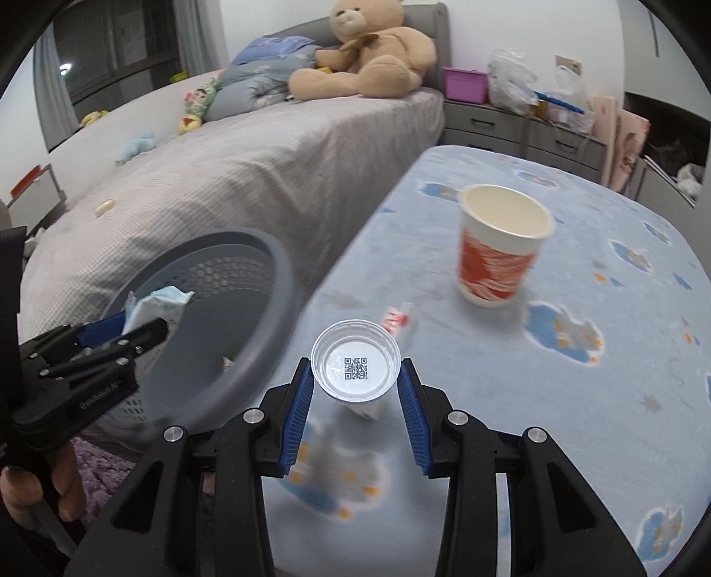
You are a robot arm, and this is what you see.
- Locate the blue blanket-covered table with one point.
= (577,399)
- Can you tell me whether the packet at (155,304) or the point at (380,335) is closer to the camera?
= point at (380,335)
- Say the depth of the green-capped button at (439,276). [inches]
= Not visible
- Can you see a red-and-white paper cup? (Y/N)
= Y
